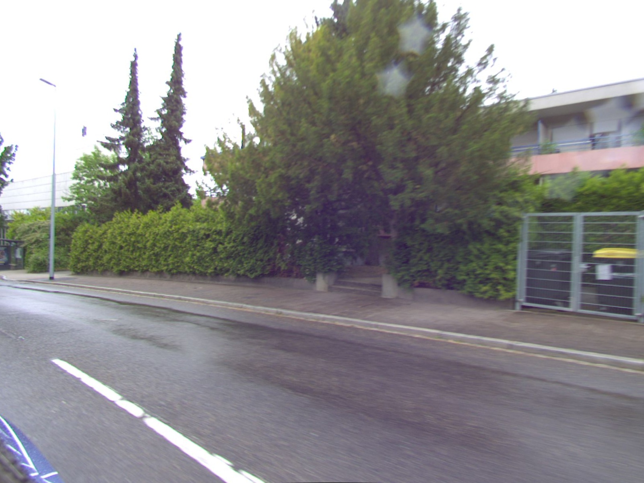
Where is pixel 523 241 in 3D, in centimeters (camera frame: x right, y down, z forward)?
(447, 0, 876)

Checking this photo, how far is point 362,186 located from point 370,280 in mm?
2977

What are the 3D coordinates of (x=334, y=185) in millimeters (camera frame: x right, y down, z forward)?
(325, -1391, 10245)

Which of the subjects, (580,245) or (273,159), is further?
(273,159)

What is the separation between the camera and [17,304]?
11.6 m

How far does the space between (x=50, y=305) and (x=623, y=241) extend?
48.2 ft

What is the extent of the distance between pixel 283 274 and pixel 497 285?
24.7ft

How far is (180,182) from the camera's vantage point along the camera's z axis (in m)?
25.4

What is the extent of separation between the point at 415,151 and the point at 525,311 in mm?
4249

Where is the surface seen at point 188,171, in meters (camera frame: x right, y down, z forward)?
(-8.58, -4.39, 26.12)

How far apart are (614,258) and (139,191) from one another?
83.5 feet

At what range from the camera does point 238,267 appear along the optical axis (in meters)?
15.4

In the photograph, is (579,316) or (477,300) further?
(477,300)

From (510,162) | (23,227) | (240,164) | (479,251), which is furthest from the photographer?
(23,227)

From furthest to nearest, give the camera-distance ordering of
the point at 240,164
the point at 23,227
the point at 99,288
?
the point at 23,227
the point at 99,288
the point at 240,164

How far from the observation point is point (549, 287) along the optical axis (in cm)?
859

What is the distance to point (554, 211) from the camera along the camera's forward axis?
31.7 feet

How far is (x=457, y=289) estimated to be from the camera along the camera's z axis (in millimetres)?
9956

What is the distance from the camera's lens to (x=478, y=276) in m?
9.29

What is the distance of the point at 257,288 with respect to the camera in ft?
46.3

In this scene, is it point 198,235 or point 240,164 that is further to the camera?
point 198,235

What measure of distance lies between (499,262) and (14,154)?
2317 inches

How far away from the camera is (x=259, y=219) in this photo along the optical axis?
1414 centimetres
